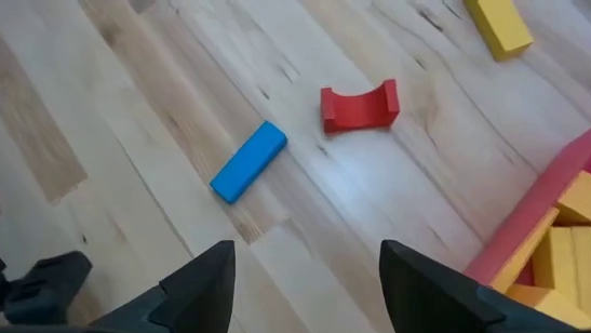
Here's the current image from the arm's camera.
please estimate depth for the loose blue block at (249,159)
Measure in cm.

30.2 centimeters, roughly.

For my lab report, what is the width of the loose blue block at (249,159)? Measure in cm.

roughly 2.7 centimeters

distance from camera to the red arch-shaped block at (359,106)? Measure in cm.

Depth: 30.2 centimeters.

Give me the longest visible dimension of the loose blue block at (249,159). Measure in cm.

It's 7.6 centimeters long.

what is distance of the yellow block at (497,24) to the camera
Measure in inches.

I'd estimate 11.6 inches.

